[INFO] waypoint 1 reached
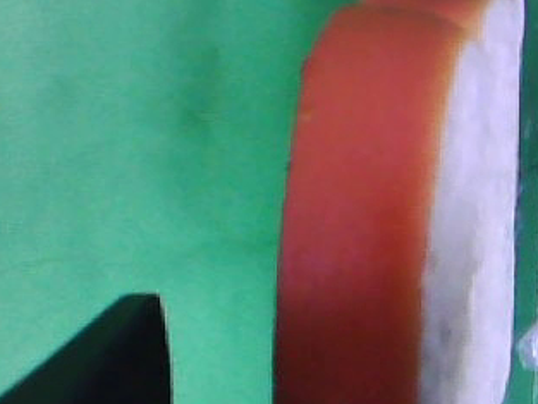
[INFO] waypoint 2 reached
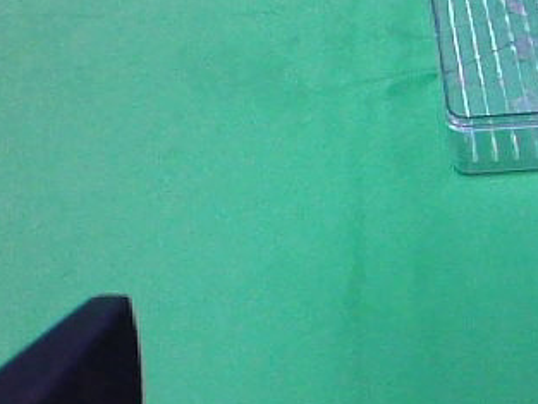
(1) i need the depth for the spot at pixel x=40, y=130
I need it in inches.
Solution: 19.6 in
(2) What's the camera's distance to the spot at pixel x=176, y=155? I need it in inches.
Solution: 18.6 in
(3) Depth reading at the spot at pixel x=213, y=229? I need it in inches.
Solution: 17.3 in
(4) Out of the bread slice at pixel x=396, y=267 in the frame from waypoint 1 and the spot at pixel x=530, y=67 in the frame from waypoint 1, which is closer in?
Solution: The bread slice at pixel x=396, y=267 in the frame from waypoint 1
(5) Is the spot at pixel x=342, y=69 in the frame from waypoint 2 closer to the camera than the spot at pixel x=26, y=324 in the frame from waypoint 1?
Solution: No
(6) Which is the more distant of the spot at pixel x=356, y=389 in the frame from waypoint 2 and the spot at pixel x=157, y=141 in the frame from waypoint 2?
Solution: The spot at pixel x=157, y=141 in the frame from waypoint 2
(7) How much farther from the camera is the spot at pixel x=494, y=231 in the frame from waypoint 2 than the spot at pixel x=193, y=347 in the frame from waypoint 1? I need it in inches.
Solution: 6.7 in
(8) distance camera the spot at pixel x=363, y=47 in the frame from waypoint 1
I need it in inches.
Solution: 4.2 in
